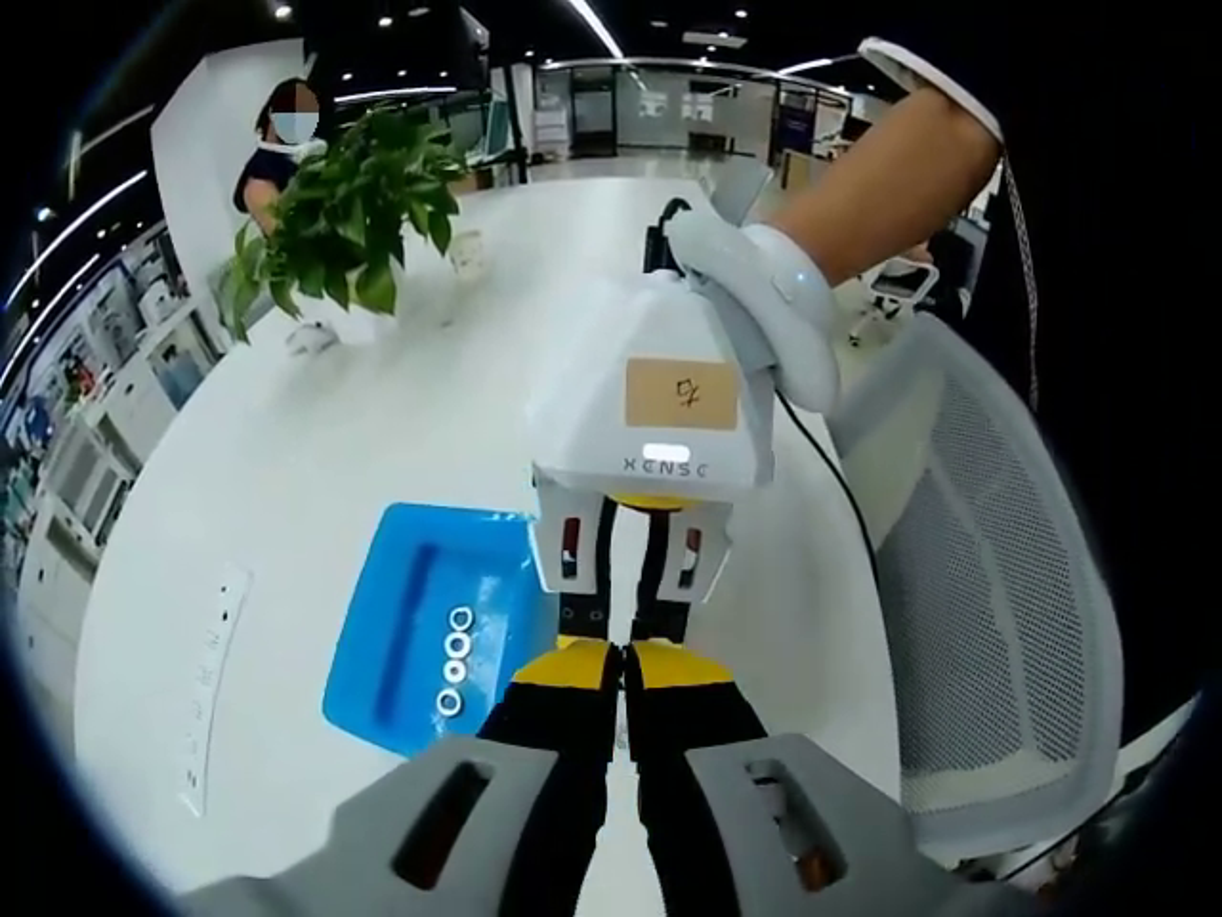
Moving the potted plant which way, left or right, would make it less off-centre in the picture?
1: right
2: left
1: right
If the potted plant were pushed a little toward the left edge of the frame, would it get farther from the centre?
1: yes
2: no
1: yes
